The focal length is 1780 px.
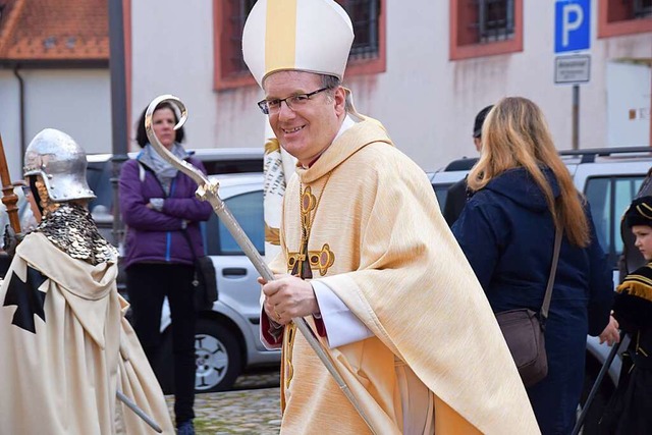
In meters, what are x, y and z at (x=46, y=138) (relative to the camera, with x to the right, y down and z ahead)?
(-1.23, -0.35, 7.82)

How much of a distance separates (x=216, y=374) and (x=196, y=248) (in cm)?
260

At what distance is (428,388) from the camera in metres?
4.42

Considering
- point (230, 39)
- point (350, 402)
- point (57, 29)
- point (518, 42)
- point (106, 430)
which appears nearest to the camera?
point (350, 402)

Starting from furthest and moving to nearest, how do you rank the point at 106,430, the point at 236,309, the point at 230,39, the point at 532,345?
the point at 230,39 → the point at 236,309 → the point at 106,430 → the point at 532,345

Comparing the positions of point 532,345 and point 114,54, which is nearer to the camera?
point 532,345

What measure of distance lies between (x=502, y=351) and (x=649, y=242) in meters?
2.88

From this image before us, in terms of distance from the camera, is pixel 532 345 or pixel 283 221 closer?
pixel 283 221

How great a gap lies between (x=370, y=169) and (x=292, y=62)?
13.0 inches

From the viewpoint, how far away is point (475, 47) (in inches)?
848

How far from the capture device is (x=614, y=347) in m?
7.43

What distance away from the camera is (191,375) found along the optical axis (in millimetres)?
9920

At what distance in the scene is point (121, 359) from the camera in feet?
27.9

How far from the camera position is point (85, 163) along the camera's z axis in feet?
26.0

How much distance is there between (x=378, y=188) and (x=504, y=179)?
2.31m

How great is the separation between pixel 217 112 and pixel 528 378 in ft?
69.5

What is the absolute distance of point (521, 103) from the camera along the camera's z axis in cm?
682

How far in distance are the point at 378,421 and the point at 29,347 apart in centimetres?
335

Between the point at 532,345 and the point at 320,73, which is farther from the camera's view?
the point at 532,345

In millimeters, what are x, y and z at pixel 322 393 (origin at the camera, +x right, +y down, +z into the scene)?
(-9, 441, 4466)

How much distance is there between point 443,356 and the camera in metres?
4.29

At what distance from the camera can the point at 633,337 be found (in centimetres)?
726

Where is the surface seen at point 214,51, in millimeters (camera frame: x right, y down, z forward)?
(-1718, -2557, 27455)
